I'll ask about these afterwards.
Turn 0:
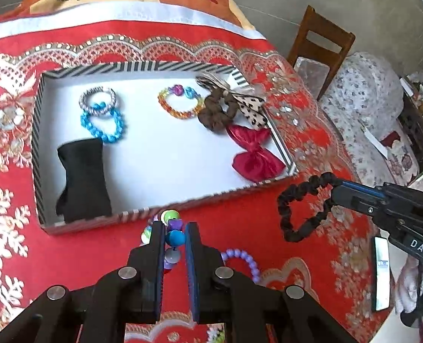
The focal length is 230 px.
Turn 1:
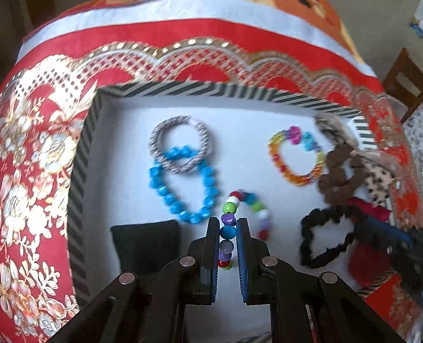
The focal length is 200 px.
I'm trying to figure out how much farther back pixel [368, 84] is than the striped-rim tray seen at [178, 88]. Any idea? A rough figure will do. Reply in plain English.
Pixel [368, 84] sits 108 mm further back.
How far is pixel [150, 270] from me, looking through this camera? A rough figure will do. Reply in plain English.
108 mm or so.
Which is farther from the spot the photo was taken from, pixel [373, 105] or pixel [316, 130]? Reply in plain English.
Pixel [373, 105], it's more distant.
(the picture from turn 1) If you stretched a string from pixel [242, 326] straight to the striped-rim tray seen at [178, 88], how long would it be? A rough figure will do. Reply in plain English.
They're about 224 mm apart.
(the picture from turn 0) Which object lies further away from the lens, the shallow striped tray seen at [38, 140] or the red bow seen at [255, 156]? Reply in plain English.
The red bow sits farther back.
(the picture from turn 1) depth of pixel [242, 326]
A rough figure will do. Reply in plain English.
It's roughly 128 mm from the lens.
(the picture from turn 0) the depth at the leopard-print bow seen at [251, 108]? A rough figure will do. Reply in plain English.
The depth is 337 mm.
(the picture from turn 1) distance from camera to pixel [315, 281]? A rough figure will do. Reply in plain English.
It's roughly 62 mm from the lens.
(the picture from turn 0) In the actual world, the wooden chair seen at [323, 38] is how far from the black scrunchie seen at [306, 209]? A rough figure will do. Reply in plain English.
Close to 963 mm.
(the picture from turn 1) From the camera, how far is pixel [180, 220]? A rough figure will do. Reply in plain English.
It's about 156 mm away.
